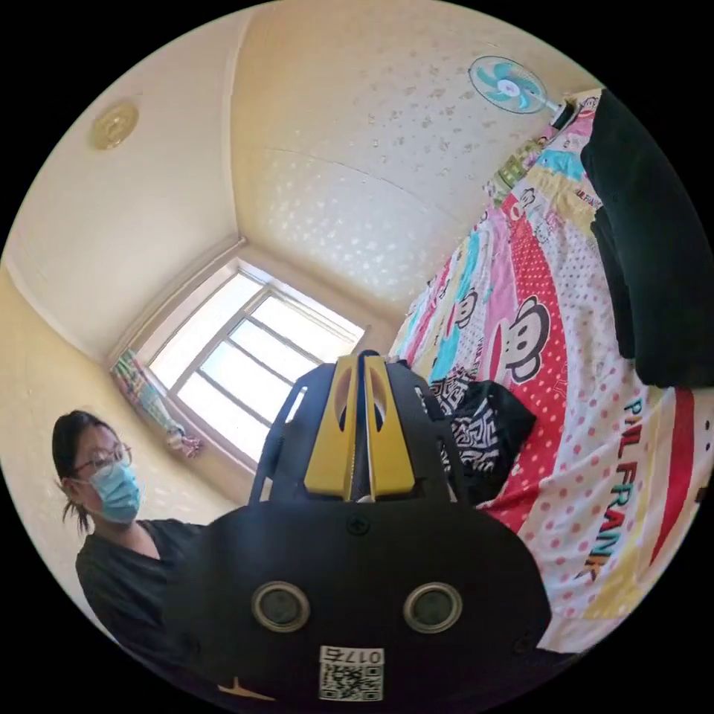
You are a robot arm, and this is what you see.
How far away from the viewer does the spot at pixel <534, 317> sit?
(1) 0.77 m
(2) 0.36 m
(2)
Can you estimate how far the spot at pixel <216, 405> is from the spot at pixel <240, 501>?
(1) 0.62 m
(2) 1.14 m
(2)
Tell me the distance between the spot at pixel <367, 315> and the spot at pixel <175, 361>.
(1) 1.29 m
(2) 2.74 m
(2)
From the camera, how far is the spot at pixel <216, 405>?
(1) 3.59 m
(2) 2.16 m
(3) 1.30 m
(2)
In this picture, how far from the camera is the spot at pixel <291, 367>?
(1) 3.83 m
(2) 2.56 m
(2)
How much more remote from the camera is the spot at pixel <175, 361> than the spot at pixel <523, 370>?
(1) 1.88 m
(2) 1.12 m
(1)
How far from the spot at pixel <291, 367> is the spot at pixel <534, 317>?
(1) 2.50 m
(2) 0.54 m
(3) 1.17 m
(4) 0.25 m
(1)
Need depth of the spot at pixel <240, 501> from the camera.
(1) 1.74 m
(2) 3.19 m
(1)
